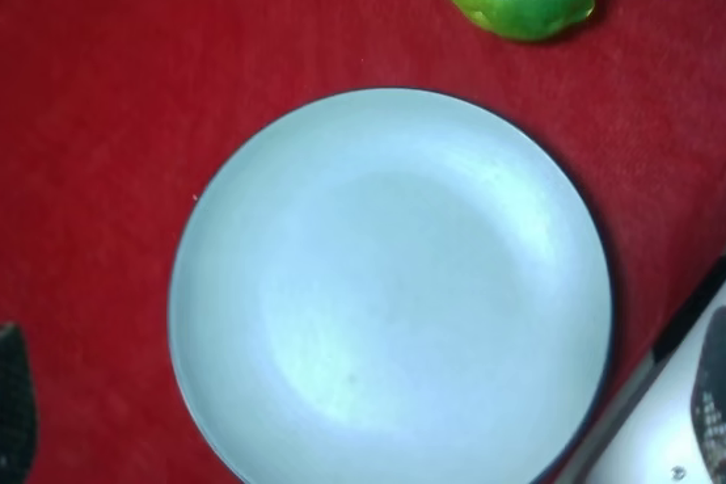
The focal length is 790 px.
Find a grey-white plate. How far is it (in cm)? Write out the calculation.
Location: (391, 299)
Edges: (171, 286), (610, 286)
Size in pixels = 610 − 171 = 439 px
True size ≈ 22.8 cm
Distance from the camera = focal length × true size ÷ size in pixels = 790 × 22.8 ÷ 439 = 41.0 cm
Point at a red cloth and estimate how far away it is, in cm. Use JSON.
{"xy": [119, 17], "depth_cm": 49.5}
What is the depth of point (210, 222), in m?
0.438
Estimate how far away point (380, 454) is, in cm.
39.7
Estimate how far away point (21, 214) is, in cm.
46.2
